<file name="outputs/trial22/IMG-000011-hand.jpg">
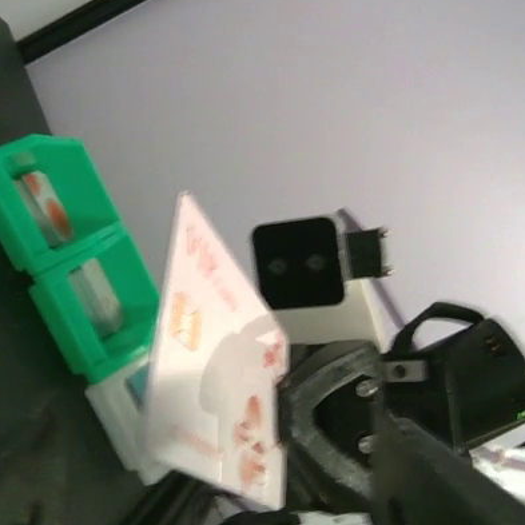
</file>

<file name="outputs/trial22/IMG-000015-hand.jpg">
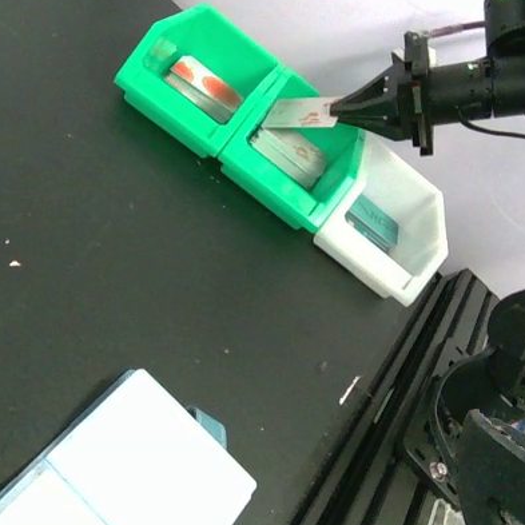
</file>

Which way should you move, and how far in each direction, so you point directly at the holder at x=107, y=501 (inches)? 2.2 left and 5.9 down
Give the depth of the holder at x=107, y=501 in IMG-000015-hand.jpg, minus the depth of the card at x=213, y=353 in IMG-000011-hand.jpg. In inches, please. 5.8
